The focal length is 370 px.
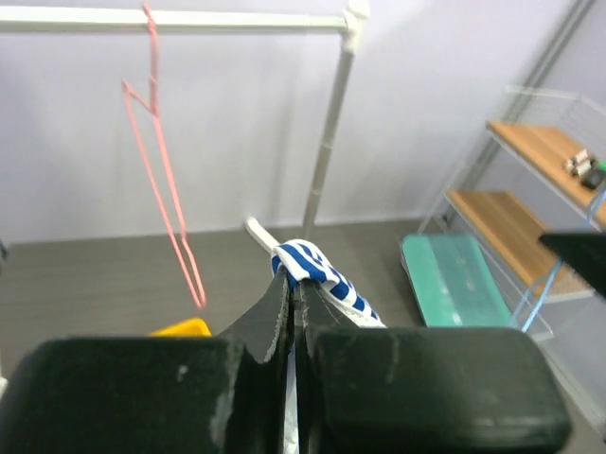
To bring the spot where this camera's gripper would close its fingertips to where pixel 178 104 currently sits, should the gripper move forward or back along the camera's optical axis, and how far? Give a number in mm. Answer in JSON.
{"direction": "forward", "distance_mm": 542}

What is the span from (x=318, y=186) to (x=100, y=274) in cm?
49.3

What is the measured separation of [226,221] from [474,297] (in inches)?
24.90

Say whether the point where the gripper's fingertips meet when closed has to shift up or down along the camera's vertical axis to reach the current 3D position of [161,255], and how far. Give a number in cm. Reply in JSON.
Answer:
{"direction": "down", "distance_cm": 4.3}

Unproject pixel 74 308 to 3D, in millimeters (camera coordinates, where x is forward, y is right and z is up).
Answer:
(709, -442, -154)

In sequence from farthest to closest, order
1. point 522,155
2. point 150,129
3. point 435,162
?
point 435,162 → point 150,129 → point 522,155

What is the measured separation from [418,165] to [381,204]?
150 millimetres

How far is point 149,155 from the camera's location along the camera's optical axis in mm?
744

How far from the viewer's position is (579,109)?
2.686 ft

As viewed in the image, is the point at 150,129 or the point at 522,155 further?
the point at 150,129

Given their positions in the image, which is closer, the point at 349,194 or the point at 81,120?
the point at 81,120

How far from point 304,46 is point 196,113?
0.790 ft

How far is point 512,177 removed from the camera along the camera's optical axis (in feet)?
2.825

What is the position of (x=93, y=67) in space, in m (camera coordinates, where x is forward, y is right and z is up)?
(0.603, -0.345, 0.265)

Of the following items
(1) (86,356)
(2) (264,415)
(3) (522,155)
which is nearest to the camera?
(1) (86,356)

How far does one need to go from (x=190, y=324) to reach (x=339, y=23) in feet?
1.776

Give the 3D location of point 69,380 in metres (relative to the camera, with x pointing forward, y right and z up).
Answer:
(0.031, -0.020, -0.013)

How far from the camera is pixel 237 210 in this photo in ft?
3.032

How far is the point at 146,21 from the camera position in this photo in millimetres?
351

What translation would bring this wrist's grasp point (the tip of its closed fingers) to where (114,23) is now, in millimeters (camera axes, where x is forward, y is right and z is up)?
(188, -171, 207)

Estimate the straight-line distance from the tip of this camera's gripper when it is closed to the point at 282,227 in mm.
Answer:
852

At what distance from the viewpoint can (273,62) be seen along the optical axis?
0.692 meters

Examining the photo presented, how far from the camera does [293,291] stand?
12.1 cm

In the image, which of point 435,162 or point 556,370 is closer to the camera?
point 556,370

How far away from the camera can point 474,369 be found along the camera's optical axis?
0.033 m

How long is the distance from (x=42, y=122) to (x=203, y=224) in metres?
0.391

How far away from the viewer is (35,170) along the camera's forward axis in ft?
2.272
